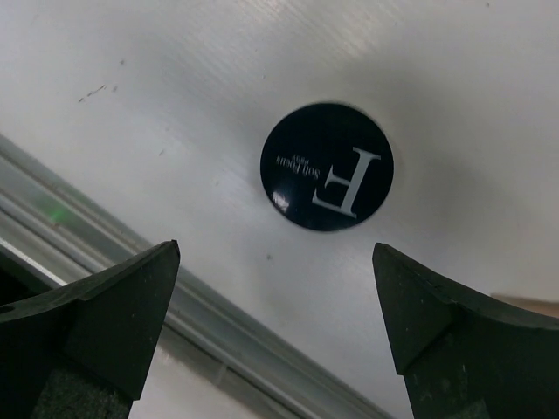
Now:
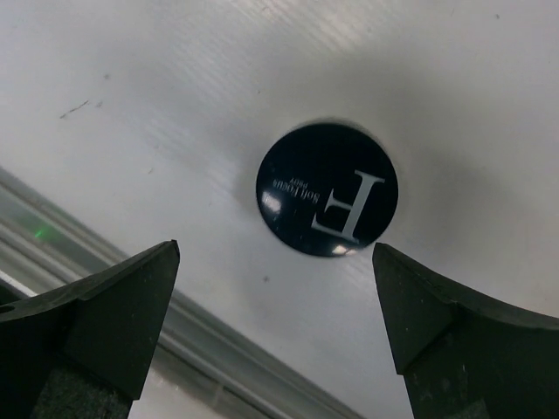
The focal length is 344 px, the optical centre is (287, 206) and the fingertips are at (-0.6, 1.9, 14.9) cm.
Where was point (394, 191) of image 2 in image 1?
[390, 167]
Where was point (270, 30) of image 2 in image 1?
[276, 19]
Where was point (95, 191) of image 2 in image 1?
[109, 173]
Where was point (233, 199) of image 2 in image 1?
[239, 178]
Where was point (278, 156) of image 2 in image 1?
[281, 135]
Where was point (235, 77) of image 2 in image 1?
[242, 62]
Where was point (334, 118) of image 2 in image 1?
[334, 100]
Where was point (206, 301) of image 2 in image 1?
[212, 280]
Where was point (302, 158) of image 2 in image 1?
[304, 136]
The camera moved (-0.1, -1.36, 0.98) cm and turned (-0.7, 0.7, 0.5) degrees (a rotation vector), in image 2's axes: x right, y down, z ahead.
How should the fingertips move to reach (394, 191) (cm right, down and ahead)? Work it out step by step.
Same point in image 1: (390, 167)
Lens distortion: small
Corrected for the turn = (390, 167) rotated by (0.7, -0.7, -0.5) degrees = (385, 162)
Parallax in y = 162 - 191 = -29 px
Pixels from centre = 162 - 206 = -44 px
Depth = (focal length * move down - pixels from centre * move ahead) / parallax = (344 * (-1.36) - (-44) * 0.98) / (-29) = (-467.84 - (-43.12)) / (-29) = -424.72 / (-29) = 14.6 cm
Right of the camera = (x - centre x) * depth / focal length = (394 - 287) * 14.6 / 344 = 4.5 cm
Down from the camera = (y - centre y) * depth / focal length = (191 - 206) * 14.6 / 344 = -0.6 cm
From the fingertips = (right, down, depth) - fingertips = (4.5, -0.6, 14.6) - (-0.6, 1.9, 14.9) = (5.1, -2.5, -0.3) cm
Between the fingers? no
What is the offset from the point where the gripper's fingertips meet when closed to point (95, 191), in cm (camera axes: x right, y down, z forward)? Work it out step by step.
Same point in image 1: (109, 173)
Lens distortion: small
Corrected for the turn = (109, 173) rotated by (0.7, -0.7, -0.5) degrees = (103, 170)
Parallax in y = 170 - 191 = -21 px
Pixels from centre = 170 - 206 = -36 px
Depth = (focal length * move down - pixels from centre * move ahead) / parallax = (344 * (-1.36) - (-36) * 0.98) / (-21) = (-467.84 - (-35.28)) / (-21) = -432.56 / (-21) = 20.6 cm
Right of the camera = (x - centre x) * depth / focal length = (95 - 287) * 20.6 / 344 = -11.5 cm
Down from the camera = (y - centre y) * depth / focal length = (191 - 206) * 20.6 / 344 = -0.9 cm
From the fingertips = (right, down, depth) - fingertips = (-11.5, -0.9, 20.6) - (-0.6, 1.9, 14.9) = (-10.9, -2.8, 5.7) cm
Between the fingers? no
